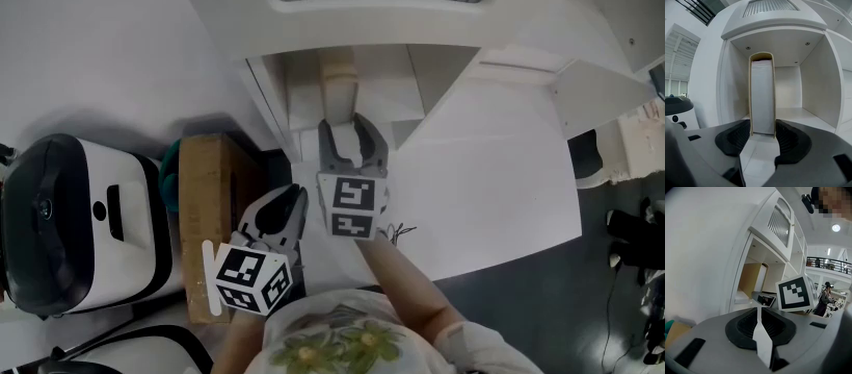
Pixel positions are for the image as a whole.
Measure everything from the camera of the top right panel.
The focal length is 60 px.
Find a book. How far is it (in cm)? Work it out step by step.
Location: (762, 96)
Endpoints: (748, 94), (775, 94)
Size in the image = 775 - 748 = 27 px
Real size ≈ 4.6 cm
Depth = focal length * real size / size in the image = 60 * 4.6 / 27 = 10.2 cm
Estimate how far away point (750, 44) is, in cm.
14.7
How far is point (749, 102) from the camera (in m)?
0.102
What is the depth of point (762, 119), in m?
0.098
